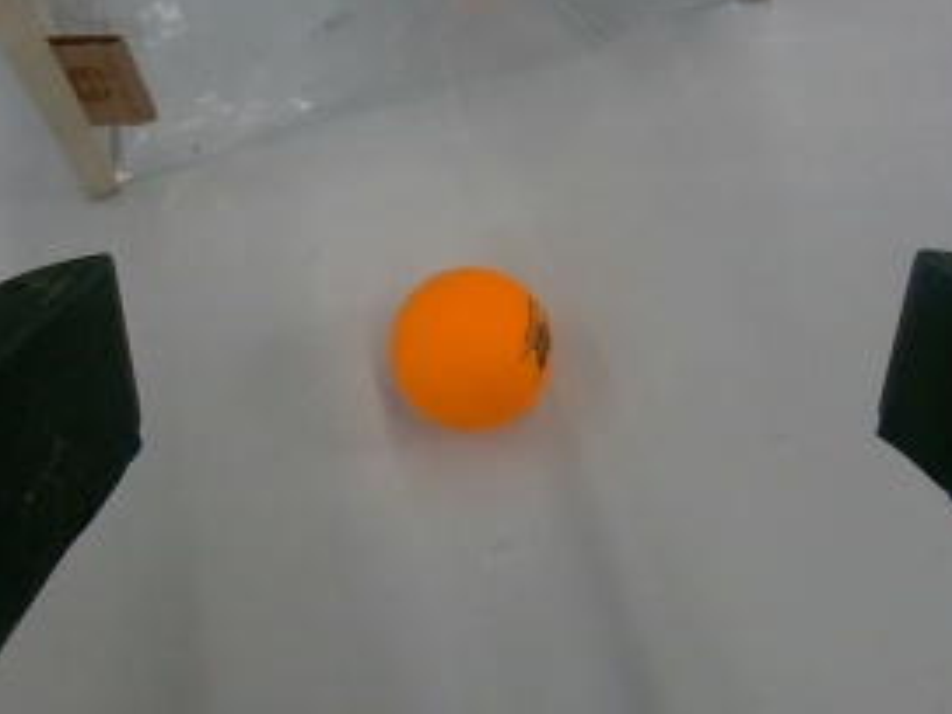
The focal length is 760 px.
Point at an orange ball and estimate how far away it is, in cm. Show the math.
Position in the image: (467, 337)
Edges: (413, 293), (527, 406)
Apparent span = √((527 − 413)² + (406 − 293)²) = 161 px
True span ≈ 3.8 cm
Depth = focal length × true span ÷ apparent span = 760 × 3.8 ÷ 161 = 17.9 cm
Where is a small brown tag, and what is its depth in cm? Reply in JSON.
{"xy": [96, 61], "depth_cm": 18.7}
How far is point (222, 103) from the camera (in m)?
0.24
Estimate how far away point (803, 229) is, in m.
0.22
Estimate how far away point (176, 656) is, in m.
0.18
